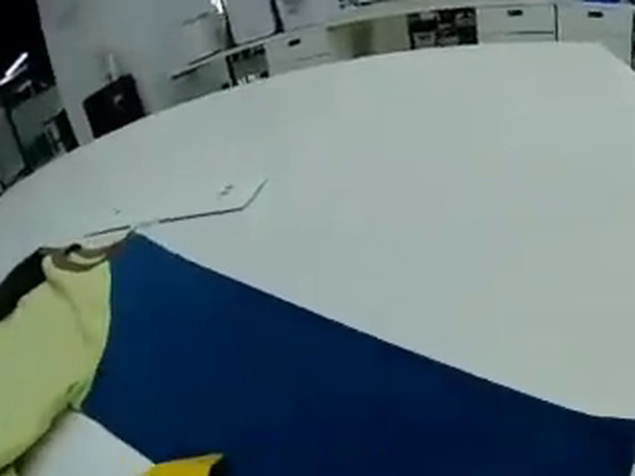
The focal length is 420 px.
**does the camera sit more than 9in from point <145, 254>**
yes

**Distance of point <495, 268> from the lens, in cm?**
That's 22.5cm.

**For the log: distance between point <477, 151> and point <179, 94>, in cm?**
It comes to 284.7cm.

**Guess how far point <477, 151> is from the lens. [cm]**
Depth: 35.2cm.

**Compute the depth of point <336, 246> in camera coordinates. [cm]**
It's about 29.2cm away.

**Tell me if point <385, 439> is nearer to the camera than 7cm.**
no

